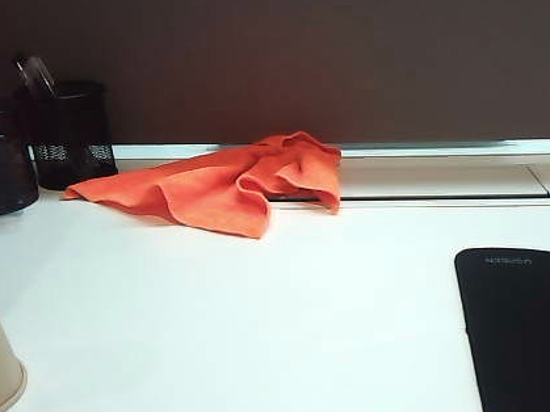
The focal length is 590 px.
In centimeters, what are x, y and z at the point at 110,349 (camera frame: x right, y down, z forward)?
(-10.5, 9.3, 39.5)

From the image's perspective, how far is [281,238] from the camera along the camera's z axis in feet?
1.73

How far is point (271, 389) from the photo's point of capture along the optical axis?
346 millimetres

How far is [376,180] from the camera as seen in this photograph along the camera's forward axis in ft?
2.11

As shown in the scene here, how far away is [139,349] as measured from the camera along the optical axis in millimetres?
392

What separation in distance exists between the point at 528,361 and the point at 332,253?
0.19m

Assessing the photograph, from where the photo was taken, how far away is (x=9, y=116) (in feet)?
1.94

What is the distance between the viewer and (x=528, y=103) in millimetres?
660

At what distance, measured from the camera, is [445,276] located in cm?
44.8

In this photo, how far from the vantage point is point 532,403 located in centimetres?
31.0

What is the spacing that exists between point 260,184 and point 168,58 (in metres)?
0.20

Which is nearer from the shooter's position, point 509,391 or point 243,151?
point 509,391

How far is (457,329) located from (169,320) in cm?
19.8

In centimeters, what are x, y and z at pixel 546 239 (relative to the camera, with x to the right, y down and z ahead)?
(23.2, 2.8, 48.9)

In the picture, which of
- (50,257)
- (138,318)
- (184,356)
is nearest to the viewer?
(184,356)

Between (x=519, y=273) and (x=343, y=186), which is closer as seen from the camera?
(x=519, y=273)

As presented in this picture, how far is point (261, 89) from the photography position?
0.69 m

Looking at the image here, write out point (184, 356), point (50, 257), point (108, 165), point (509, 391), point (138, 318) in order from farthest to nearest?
point (108, 165) > point (50, 257) > point (138, 318) > point (184, 356) > point (509, 391)

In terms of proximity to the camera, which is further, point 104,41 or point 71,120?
point 104,41

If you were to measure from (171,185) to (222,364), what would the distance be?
0.814 ft

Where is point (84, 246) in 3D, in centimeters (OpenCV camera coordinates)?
(-16.3, 3.6, 53.9)

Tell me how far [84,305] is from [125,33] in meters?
0.35

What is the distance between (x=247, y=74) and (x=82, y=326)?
1.198 feet
